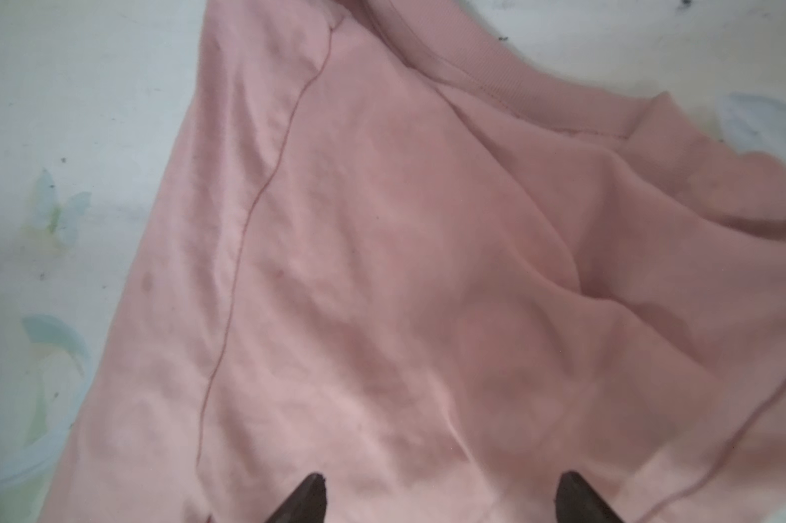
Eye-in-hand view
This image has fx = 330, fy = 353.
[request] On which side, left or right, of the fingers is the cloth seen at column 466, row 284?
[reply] right
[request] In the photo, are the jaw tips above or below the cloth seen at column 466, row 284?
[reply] below
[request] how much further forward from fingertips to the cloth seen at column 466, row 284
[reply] 5.4 centimetres
